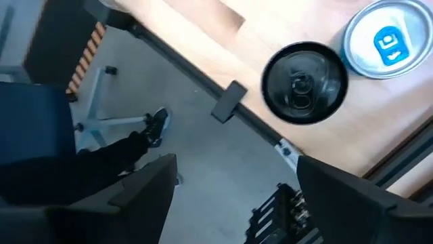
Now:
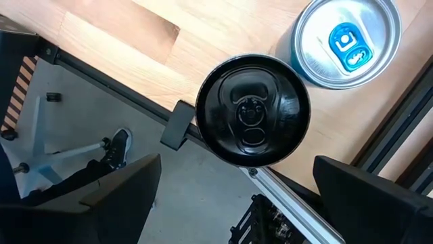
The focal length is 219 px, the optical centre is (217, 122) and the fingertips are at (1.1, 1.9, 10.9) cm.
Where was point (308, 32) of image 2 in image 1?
[357, 31]
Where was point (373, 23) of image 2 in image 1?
[415, 28]
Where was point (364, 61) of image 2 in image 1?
[401, 58]
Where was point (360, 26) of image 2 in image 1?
[403, 30]
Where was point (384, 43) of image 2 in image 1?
[422, 46]
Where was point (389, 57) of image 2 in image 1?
[423, 57]
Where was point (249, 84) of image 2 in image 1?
[305, 64]
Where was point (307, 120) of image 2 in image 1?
[342, 98]
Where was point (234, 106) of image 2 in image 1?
[291, 77]
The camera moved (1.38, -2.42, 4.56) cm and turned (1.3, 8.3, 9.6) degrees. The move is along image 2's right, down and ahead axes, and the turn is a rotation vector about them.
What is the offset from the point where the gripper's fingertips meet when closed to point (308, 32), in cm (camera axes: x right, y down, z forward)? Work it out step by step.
Same point in image 1: (357, 31)
Lens distortion: small
Corrected for the turn = (357, 31) rotated by (-1.3, -8.3, -9.6) degrees = (300, 25)
Shift in x = 300 − 308 = -8 px, too small to triangulate
Depth ≈ 11.5 cm
Right of the camera = (x − centre x) × depth ÷ focal length = (308 − 217) × 11.5 ÷ 219 = 4.8 cm
Down from the camera = (y − centre y) × depth ÷ focal length = (32 − 122) × 11.5 ÷ 219 = -4.7 cm
Offset = (right, down, depth) − fingertips = (4.8, -4.7, 11.5) − (1.1, 1.9, 10.9) = (3.7, -6.6, 0.6) cm
Would the fingertips close on that exact spot? no
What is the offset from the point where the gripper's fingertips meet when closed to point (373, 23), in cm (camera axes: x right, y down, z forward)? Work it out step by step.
Same point in image 1: (415, 28)
Lens distortion: small
Corrected for the turn = (415, 28) rotated by (-1.3, -8.3, -9.6) degrees = (347, 17)
Shift in x = 347 − 373 = -26 px
Pixels from centre = 347 − 217 = 130 px
Depth = (focal length × move right − pixels from centre × move ahead) ÷ shift = (219 × 1.38 − 130 × 4.56) ÷ (-26) = (302.22 − 592.8) ÷ (-26) = -290.58 ÷ (-26) = 11.2 cm
Right of the camera = (x − centre x) × depth ÷ focal length = (373 − 217) × 11.2 ÷ 219 = 8.0 cm
Down from the camera = (y − centre y) × depth ÷ focal length = (23 − 122) × 11.2 ÷ 219 = -5.1 cm
Offset = (right, down, depth) − fingertips = (8.0, -5.1, 11.2) − (1.1, 1.9, 10.9) = (6.9, -7.0, 0.3) cm
Would the fingertips close on that exact spot? no
